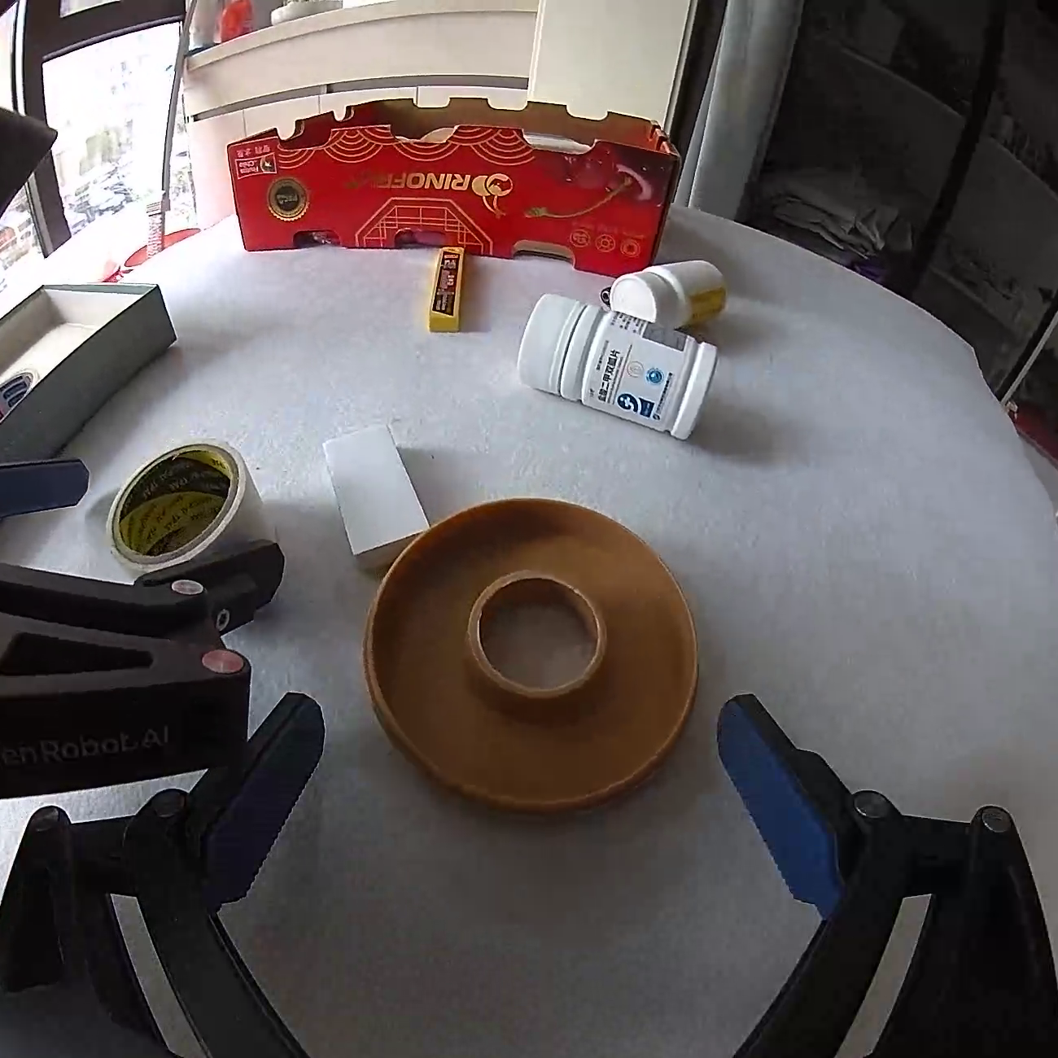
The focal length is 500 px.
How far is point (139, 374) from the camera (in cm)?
18.9
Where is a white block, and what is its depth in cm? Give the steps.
Position in the image: (378, 492)
Edges: (340, 510), (411, 483)
Apparent size = √((411 − 340)² + (510 − 483)²) = 76 px
True size ≈ 2.3 cm
Distance = focal length × true size ÷ apparent size = 500 × 2.3 ÷ 76 = 15.1 cm
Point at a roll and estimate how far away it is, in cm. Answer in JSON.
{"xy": [181, 504], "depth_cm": 13.4}
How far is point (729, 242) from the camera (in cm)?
34.7
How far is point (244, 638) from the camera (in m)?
0.12
